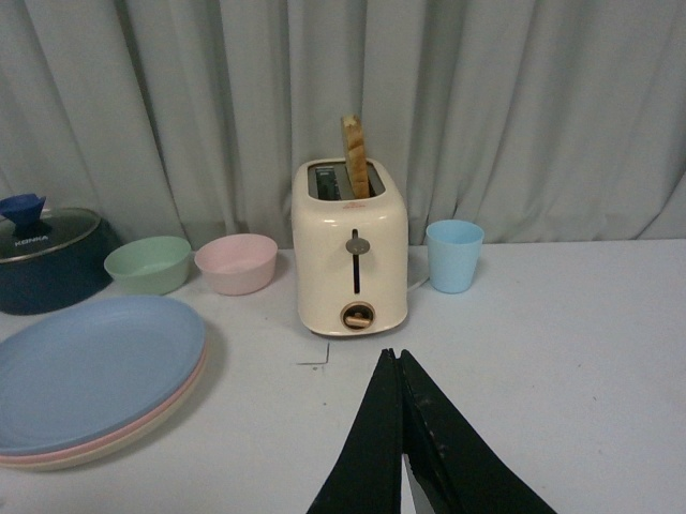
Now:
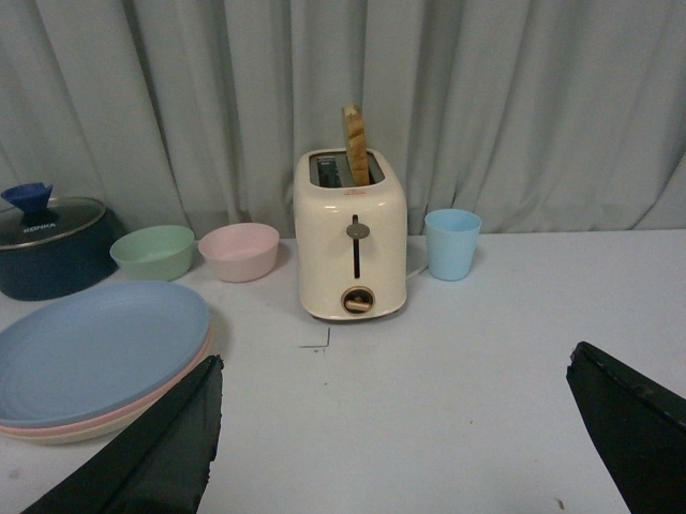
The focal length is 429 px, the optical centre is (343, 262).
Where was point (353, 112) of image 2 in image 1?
[352, 123]
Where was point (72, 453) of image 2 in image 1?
[63, 480]
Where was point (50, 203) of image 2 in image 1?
[43, 215]
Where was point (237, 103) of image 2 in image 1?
[234, 112]
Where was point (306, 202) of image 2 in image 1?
[304, 216]
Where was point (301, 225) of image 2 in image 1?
[299, 239]
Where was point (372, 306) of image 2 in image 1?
[372, 322]
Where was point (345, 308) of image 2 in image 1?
[345, 324]
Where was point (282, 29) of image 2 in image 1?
[279, 37]
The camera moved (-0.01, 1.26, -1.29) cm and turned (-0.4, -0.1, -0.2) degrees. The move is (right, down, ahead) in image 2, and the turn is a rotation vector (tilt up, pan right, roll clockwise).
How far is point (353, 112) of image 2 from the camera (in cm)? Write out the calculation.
Match in image 1: (352, 123)
Lens distortion: small
With the camera's turn undone = (352, 123) rotated by (0.4, 0.1, 0.2) degrees = (353, 120)
Disparity in y = 120 - 112 = 8 px, too small to triangulate
Estimated depth ≈ 49.7 cm
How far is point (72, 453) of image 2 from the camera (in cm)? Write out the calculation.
Match in image 1: (63, 480)
Lens distortion: small
With the camera's turn undone = (63, 480) rotated by (0.4, 0.1, 0.2) degrees = (64, 475)
Disparity in y = 475 - 453 = 22 px
Pixels from centre = 475 - 262 = 213 px
Depth = (focal length * move down - pixels from centre * move ahead) / disparity = (429 * 1.26 - 213 * (-1.29)) / 22 = (540.54 - (-274.77)) / 22 = 815.31 / 22 = 37.1 cm
